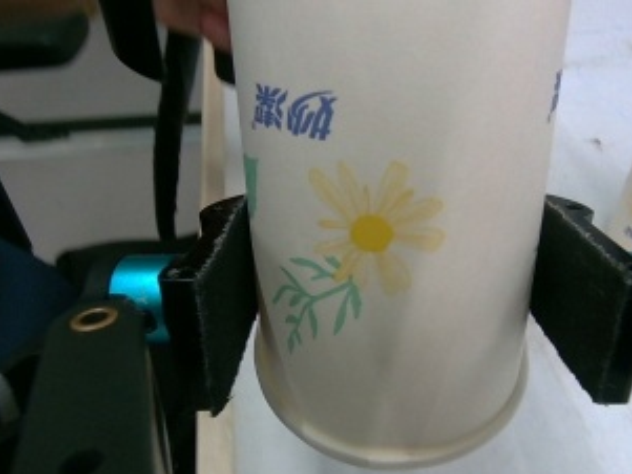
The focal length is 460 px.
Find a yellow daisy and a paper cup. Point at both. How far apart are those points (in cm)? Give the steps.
Yellow daisy: pixel (381, 223), depth: about 7.5 cm
Paper cup: pixel (399, 89), depth: about 6.6 cm
Gap in the image plane: about 1.9 cm
Depth gap = 7.5 - 6.6 = 0.9 cm
Distance = sqrt(gap in the image plane^2 + depth gap^2) = sqrt(1.9^2 + 0.9^2) = 2.1 cm
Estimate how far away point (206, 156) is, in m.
0.311
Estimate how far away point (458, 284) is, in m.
0.079
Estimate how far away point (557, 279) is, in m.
0.088
